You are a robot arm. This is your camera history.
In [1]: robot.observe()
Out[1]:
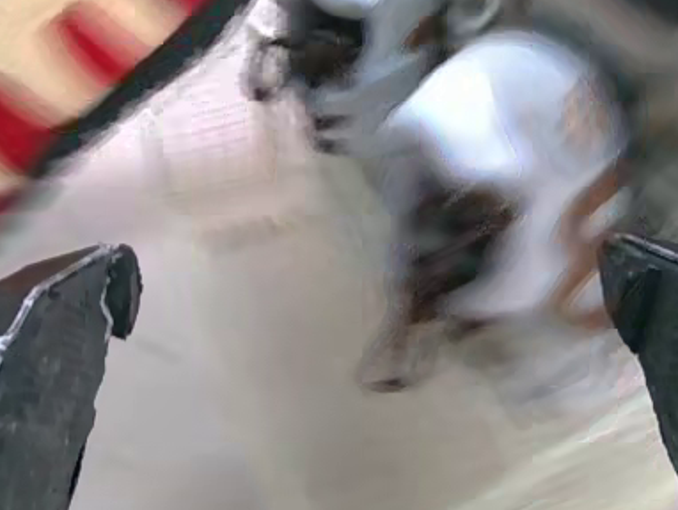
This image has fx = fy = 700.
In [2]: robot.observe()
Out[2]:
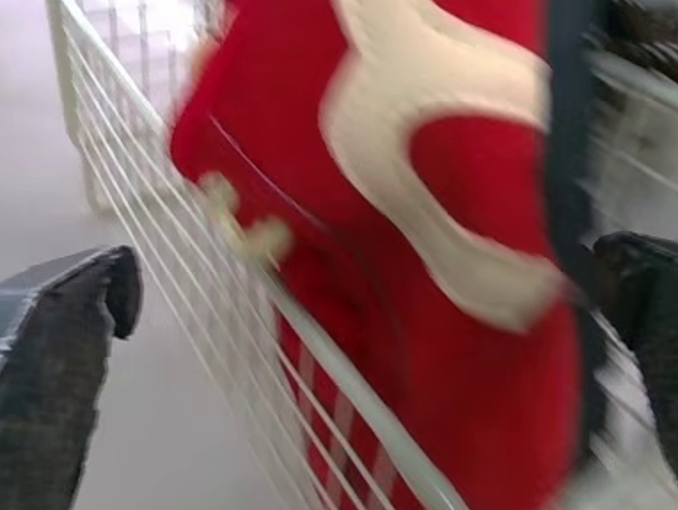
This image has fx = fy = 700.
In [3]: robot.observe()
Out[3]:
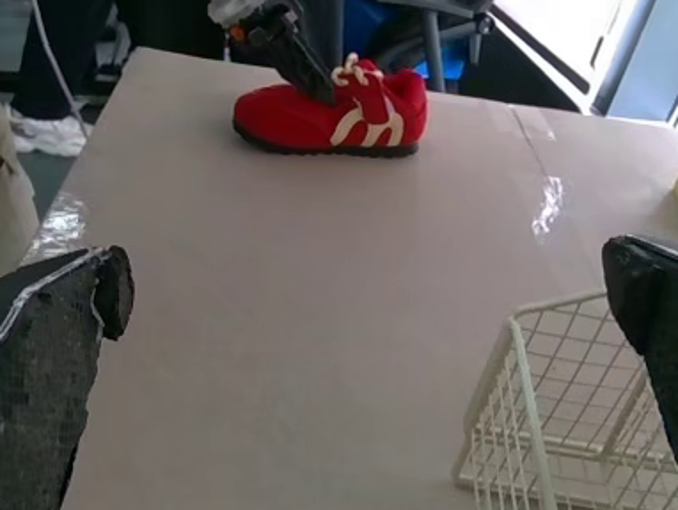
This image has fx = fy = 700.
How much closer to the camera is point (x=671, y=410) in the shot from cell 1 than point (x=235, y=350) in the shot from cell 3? 12.5 inches.
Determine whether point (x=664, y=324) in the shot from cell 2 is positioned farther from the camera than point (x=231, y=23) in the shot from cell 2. Nope.
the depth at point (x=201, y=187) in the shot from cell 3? 20.8 inches.
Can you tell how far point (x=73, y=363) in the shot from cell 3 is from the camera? 3.4 inches.
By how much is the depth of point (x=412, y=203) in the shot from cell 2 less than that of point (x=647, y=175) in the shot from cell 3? 21.3 inches.
